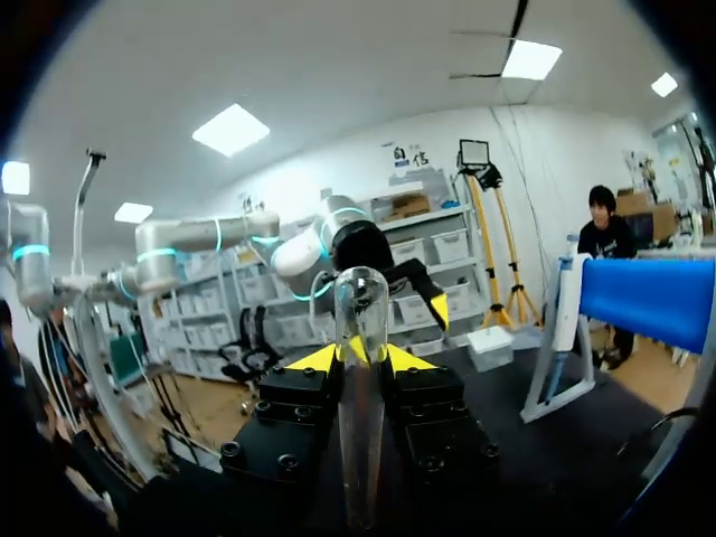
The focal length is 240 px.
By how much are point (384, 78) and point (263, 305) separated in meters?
2.297

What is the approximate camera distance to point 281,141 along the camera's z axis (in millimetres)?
2318

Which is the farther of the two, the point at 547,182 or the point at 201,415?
the point at 547,182

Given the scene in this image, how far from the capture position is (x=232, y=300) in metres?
2.341

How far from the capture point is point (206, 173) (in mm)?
2408

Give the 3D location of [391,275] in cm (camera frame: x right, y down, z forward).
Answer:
(3.7, 1.8, 30.5)

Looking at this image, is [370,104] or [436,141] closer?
[370,104]

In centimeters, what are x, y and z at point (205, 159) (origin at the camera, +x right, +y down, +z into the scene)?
(-183.1, -118.8, 211.5)

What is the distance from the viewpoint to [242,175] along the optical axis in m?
2.771

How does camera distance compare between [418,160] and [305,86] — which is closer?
[305,86]

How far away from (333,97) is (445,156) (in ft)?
4.228

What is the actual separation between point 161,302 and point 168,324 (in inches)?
14.64

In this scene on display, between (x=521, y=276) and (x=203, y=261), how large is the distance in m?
3.510

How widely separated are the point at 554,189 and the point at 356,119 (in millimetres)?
2376

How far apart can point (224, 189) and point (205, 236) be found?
9.594 feet

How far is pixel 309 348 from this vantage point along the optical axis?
232.4 cm

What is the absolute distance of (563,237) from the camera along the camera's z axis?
1911 millimetres

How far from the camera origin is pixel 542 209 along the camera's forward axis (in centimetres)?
197.5

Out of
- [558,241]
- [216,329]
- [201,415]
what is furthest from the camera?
[216,329]

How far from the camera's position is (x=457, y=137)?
219.1cm

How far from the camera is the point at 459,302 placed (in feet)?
5.747

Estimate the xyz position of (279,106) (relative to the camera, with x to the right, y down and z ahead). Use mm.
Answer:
(-770, -1428, 1743)

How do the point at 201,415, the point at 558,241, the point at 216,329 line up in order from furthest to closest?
the point at 216,329 → the point at 558,241 → the point at 201,415
